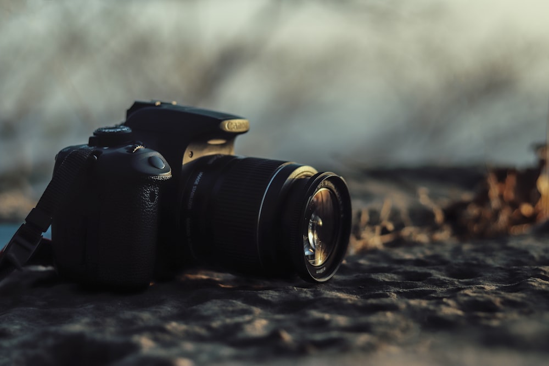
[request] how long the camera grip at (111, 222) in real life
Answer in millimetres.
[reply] 76
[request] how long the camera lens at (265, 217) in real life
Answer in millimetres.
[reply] 94
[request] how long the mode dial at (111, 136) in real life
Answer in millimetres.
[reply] 23
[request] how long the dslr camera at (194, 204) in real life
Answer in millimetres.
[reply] 156
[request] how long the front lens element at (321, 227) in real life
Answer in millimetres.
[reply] 44
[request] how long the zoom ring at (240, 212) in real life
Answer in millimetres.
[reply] 61
